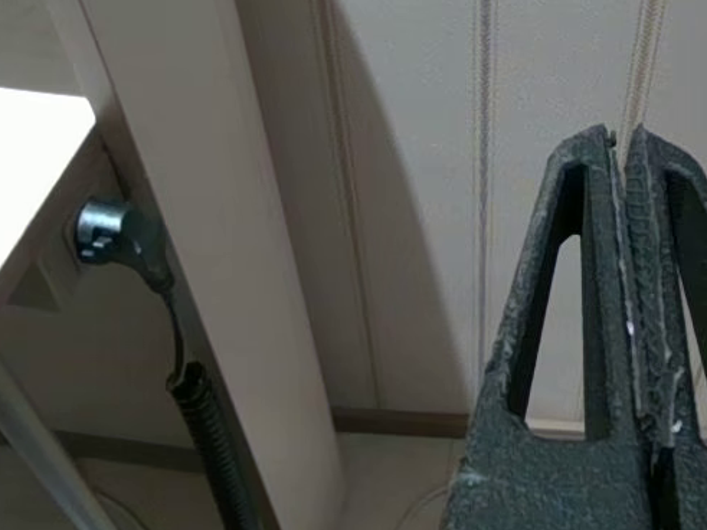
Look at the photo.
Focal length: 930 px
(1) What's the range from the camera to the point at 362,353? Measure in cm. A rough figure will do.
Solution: About 104 cm from the camera.
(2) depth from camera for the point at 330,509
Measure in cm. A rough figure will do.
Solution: 110 cm from the camera.
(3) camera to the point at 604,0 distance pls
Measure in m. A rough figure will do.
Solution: It's 0.59 m away.
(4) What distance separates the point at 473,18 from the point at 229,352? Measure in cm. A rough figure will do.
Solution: 29 cm
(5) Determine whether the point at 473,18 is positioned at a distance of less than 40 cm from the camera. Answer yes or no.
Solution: No.
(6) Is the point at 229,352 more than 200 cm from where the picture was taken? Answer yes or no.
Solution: No.
